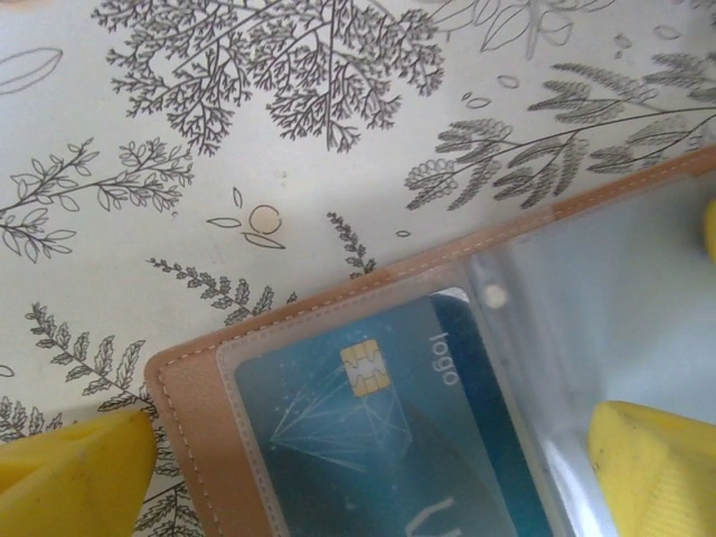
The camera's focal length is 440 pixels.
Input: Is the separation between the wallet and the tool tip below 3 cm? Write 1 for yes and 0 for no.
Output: 1
